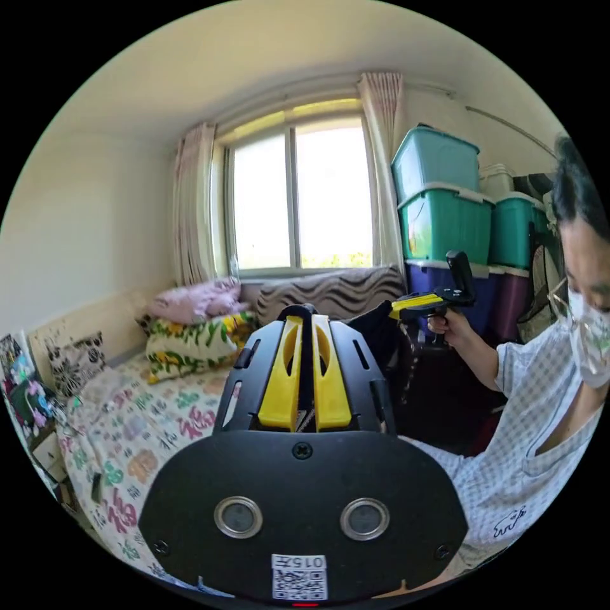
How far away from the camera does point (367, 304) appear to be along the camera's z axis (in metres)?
1.430

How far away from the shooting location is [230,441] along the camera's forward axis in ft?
0.159

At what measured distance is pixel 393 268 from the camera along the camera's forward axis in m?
1.372

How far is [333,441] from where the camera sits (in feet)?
0.167

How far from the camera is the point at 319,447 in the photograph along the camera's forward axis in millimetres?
49
